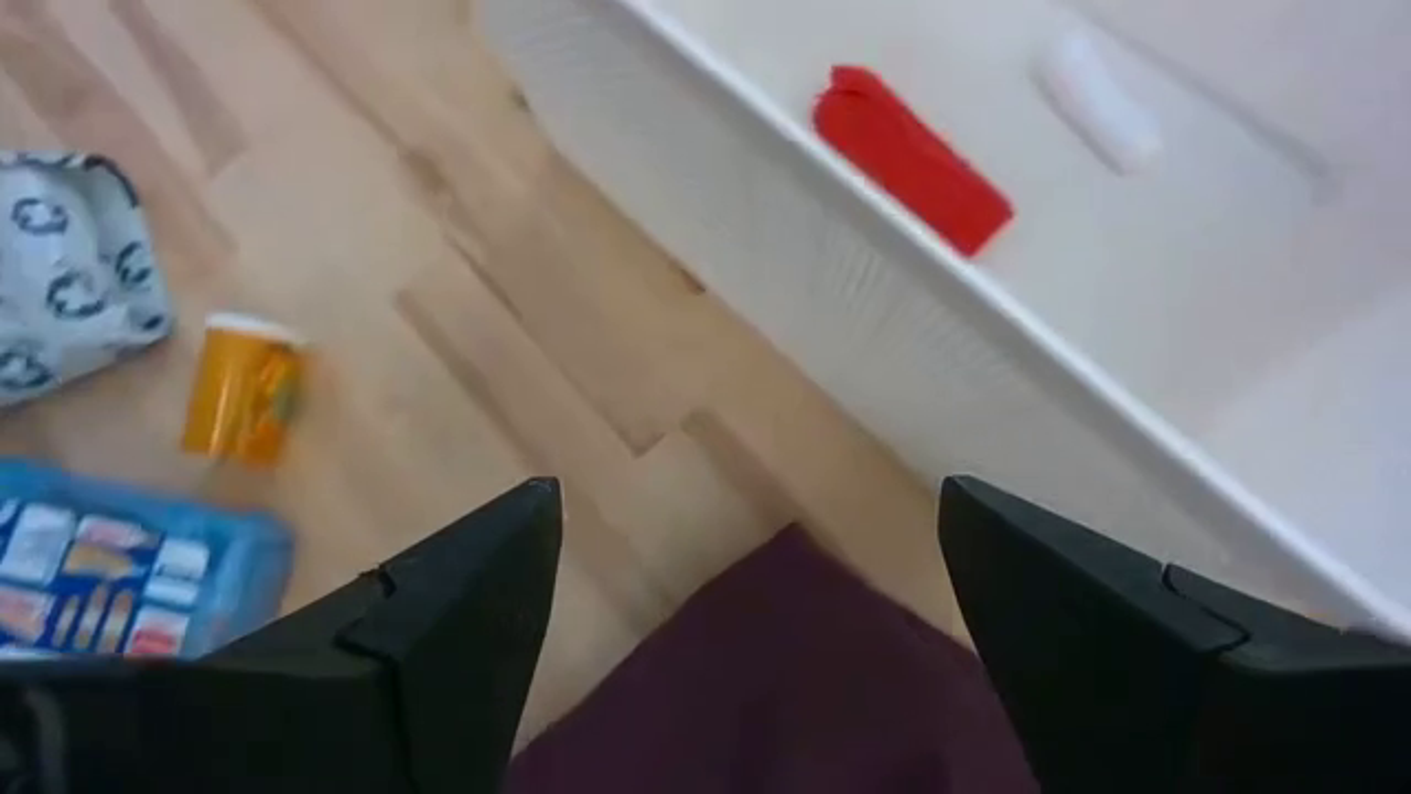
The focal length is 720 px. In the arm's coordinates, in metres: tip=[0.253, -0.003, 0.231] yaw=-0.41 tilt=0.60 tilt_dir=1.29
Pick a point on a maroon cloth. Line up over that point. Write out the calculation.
Maroon cloth: pixel (796, 693)
Going straight down, the gripper lands at: (775, 552)
Offset right in the picture ≈ 0.007 m
Offset up in the picture ≈ -0.051 m
Picture right, in the arm's axes = (cos(yaw), sin(yaw)) = (cos(-0.41), sin(-0.41)) = (0.917, -0.399)
Picture up, in the arm's axes = (-sin(yaw), cos(yaw)) = (0.399, 0.917)
Move = offset right × picture right + offset up × picture up = 0.007 × (0.917, -0.399) + (-0.051) × (0.399, 0.917) = (-0.014, -0.050) m
Goal = tip + move = (0.253, -0.003) + (-0.014, -0.050) = (0.239, -0.053) m
Distance to move = √((-0.014)² + (-0.050)²) = 0.052 m
Lined up already (within 0.02 m)? 0.052 ≥ 0.02, so no
